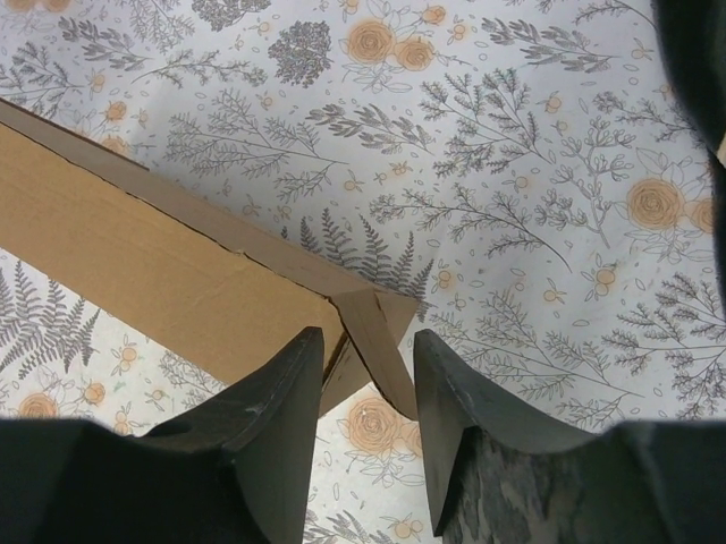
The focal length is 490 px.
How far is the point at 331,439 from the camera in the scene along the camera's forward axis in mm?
373

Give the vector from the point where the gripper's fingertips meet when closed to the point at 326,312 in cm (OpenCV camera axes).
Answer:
(-1.6, -0.4, 4.4)

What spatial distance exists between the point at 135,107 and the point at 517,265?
363mm

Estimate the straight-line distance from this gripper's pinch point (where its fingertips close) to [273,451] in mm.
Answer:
75

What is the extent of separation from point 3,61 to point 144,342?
1.056ft

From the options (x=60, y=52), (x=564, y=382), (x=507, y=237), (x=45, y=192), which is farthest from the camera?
(x=60, y=52)

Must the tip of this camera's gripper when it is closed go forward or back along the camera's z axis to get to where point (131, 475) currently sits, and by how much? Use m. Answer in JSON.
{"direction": "back", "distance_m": 0.111}

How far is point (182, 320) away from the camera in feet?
0.693

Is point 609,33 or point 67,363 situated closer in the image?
point 609,33

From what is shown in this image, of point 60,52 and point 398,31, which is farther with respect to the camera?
point 60,52

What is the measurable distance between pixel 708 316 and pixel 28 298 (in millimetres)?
550

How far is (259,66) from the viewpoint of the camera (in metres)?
0.433

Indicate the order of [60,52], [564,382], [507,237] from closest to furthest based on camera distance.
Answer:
[564,382] < [507,237] < [60,52]

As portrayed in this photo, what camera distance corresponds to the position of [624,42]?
1.249ft

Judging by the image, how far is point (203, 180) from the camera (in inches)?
16.71

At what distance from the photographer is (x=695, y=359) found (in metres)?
0.338

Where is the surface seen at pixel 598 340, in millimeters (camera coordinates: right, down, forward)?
(170, 50, 351)

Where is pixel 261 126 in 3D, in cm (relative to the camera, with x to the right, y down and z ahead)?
(-8.7, -12.5, 42.3)

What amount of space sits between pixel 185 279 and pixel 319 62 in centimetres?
28.4

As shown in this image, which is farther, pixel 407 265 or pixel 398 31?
pixel 398 31

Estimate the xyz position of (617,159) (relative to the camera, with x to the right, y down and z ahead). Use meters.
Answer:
(0.193, -0.086, 0.368)

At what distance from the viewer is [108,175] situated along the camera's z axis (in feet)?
0.740

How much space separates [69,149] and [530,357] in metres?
0.315

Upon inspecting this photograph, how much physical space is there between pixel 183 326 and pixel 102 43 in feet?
1.273

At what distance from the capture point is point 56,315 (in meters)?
0.429

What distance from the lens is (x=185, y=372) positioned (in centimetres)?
40.1

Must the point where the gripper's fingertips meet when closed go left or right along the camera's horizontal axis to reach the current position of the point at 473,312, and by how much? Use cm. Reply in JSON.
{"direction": "right", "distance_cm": 8.2}
